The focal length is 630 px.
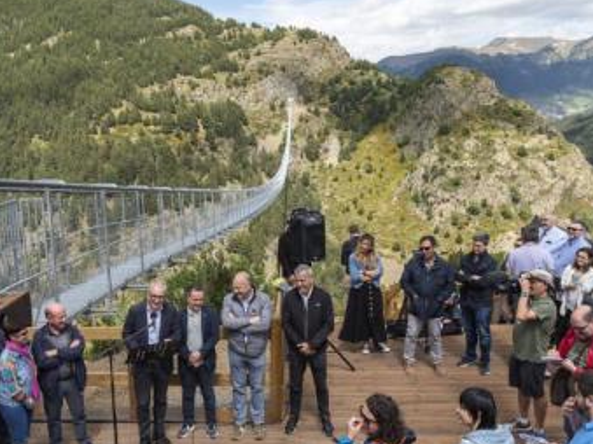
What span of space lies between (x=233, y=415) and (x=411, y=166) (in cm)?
5611

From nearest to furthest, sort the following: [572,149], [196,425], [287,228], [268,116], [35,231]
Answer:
1. [196,425]
2. [35,231]
3. [287,228]
4. [572,149]
5. [268,116]

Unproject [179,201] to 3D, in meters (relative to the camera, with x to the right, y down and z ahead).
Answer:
(-2.93, -0.50, 15.48)

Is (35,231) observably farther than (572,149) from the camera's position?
No

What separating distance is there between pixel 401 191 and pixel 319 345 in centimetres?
5415

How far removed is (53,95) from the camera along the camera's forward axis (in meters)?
70.3

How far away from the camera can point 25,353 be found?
511cm

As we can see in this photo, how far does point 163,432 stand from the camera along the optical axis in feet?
18.7

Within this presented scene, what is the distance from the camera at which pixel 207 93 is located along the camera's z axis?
7271 cm

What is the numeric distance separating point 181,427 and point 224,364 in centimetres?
166

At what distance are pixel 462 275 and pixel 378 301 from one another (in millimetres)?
1372

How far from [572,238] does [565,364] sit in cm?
339

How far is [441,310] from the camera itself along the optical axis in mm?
7920

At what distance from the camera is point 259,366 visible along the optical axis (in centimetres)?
596

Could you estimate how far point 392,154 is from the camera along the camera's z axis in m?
64.0

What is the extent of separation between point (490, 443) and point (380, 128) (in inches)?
2587

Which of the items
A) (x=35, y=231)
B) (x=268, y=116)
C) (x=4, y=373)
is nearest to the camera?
(x=4, y=373)

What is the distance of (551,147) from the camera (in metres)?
56.7

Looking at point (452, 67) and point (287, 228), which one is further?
point (452, 67)

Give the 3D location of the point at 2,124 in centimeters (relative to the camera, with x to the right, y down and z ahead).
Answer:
(-3069, -1014, 6364)

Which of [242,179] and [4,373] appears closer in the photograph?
[4,373]

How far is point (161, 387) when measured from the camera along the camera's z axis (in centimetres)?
562

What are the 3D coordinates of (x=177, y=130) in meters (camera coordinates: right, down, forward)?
(-12.26, -9.41, 63.73)
